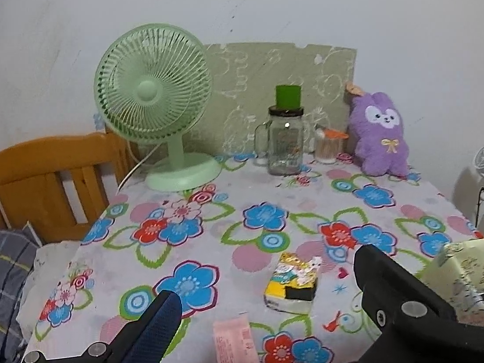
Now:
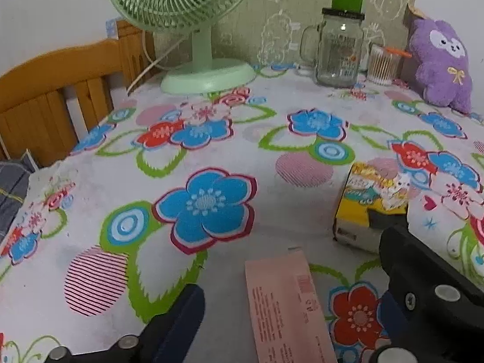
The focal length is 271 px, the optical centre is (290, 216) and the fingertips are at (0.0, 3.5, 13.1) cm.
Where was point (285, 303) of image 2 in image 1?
[234, 345]
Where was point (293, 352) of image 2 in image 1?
out of view
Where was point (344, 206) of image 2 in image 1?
[271, 286]
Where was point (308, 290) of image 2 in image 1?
[247, 337]
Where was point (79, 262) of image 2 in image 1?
[107, 326]
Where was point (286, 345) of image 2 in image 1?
out of view
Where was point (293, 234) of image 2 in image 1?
[242, 304]
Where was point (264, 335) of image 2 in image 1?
[223, 362]
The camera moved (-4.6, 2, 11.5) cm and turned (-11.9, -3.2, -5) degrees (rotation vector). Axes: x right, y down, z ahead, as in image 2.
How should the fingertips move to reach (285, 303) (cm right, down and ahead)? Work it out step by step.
Match in image 1: (234, 345)
Lens distortion: too large to triangulate
Estimated depth: about 14.3 cm
Right of the camera: about -0.3 cm
Down from the camera: about 4.8 cm
From the fingertips = (right, down, depth) - fingertips = (-0.3, 4.8, 14.3) - (0.0, 3.5, 13.1) = (-0.3, 1.3, 1.2) cm
Would closing now pinch that exact spot? maybe
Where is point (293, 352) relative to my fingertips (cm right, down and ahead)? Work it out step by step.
Match in image 1: out of view, so can't triangulate
Estimated depth: about 12.4 cm
Right of the camera: about 0.1 cm
Down from the camera: about 6.8 cm
From the fingertips = (right, down, depth) - fingertips = (0.1, 6.8, 12.4) - (0.0, 3.5, 13.1) = (0.1, 3.3, -0.7) cm
Would closing now pinch that exact spot? no
